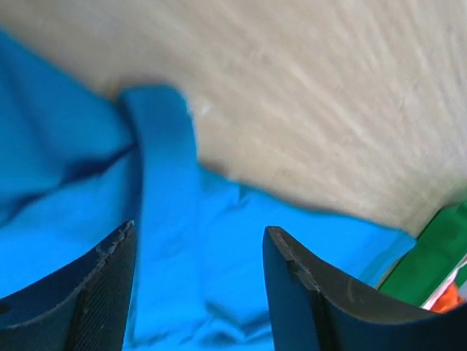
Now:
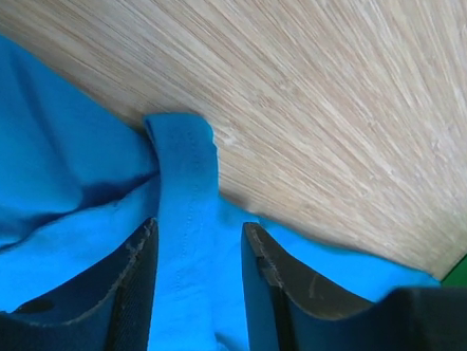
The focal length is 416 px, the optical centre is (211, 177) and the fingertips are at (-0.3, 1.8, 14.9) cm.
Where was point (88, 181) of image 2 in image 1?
[70, 155]
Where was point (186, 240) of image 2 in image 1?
[170, 209]
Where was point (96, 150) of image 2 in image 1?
[77, 123]
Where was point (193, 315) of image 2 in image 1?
[182, 287]
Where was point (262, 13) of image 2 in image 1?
out of view
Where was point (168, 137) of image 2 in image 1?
[146, 108]
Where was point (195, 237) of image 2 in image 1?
[179, 205]
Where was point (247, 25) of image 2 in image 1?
out of view
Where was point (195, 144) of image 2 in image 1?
[173, 113]
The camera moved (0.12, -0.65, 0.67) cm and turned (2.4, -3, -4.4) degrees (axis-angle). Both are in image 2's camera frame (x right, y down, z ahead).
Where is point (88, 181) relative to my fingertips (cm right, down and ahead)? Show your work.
In image 1: (70, 155)
Lens distortion: small
Without the rotation = (70, 155) rotated by (-2.4, 3, 4.4) degrees = (95, 163)
Disparity in y = 163 - 181 = -18 px
Pixels from centre = 163 - 177 = -14 px
Depth = (focal length · move down - pixels from centre · move ahead) / disparity = (416 · (-0.65) - (-14) · 0.67) / (-18) = (-270.4 - (-9.38)) / (-18) = -261.02 / (-18) = 14.5 cm
Right of the camera = (x - centre x) · depth / focal length = (88 - 211) · 14.5 / 416 = -4.3 cm
Down from the camera = (y - centre y) · depth / focal length = (181 - 177) · 14.5 / 416 = 0.1 cm
From the fingertips = (right, down, depth) - fingertips = (-4.3, 0.1, 14.5) - (-0.3, 1.8, 14.9) = (-4.0, -1.7, -0.4) cm
Would the fingertips close on that exact spot? maybe
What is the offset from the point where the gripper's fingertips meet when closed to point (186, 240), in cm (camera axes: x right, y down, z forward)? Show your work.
In image 1: (170, 209)
Lens distortion: small
Without the rotation = (170, 209) rotated by (-2.4, 3, 4.4) degrees = (189, 224)
Disparity in y = 224 - 240 = -16 px
Pixels from centre = 224 - 177 = 47 px
Depth = (focal length · move down - pixels from centre · move ahead) / disparity = (416 · (-0.65) - 47 · 0.67) / (-16) = (-270.4 - 31.49) / (-16) = -301.89 / (-16) = 18.9 cm
Right of the camera = (x - centre x) · depth / focal length = (186 - 211) · 18.9 / 416 = -1.1 cm
Down from the camera = (y - centre y) · depth / focal length = (240 - 177) · 18.9 / 416 = 2.9 cm
From the fingertips = (right, down, depth) - fingertips = (-1.1, 2.9, 18.9) - (-0.3, 1.8, 14.9) = (-0.8, 1.1, 4.0) cm
Would the fingertips close on that exact spot? no
